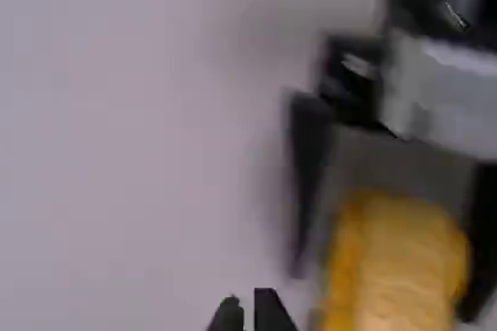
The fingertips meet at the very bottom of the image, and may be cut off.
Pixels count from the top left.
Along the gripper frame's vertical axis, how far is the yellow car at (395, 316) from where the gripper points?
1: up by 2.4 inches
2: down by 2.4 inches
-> 2: down by 2.4 inches
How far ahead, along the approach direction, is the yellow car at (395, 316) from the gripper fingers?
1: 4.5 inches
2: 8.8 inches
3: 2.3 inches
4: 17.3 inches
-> 3: 2.3 inches
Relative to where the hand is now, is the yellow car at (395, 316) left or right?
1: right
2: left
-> 1: right
